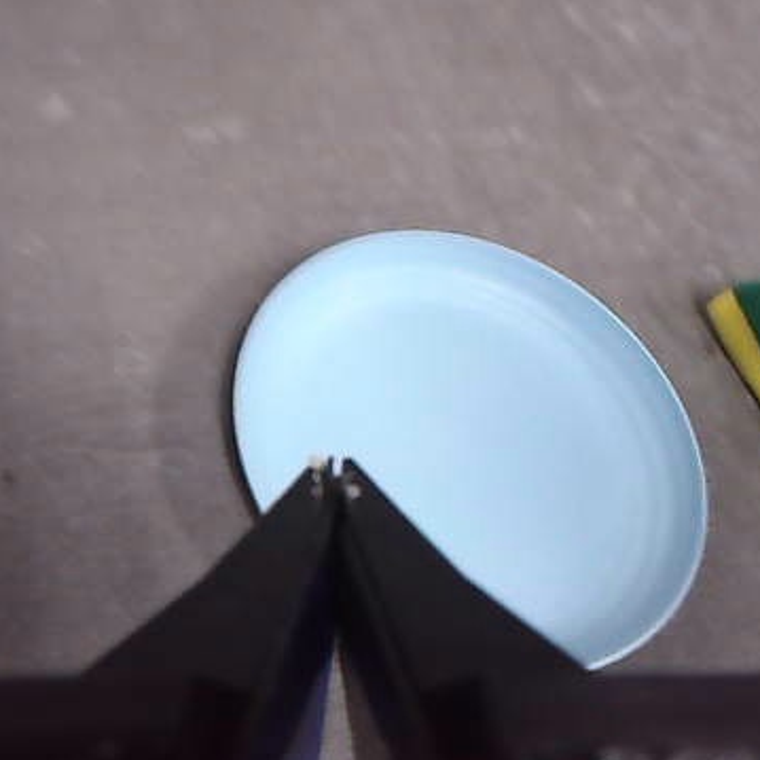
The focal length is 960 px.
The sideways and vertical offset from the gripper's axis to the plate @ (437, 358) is 2 inches right and 4 inches down.
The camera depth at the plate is 17 inches.
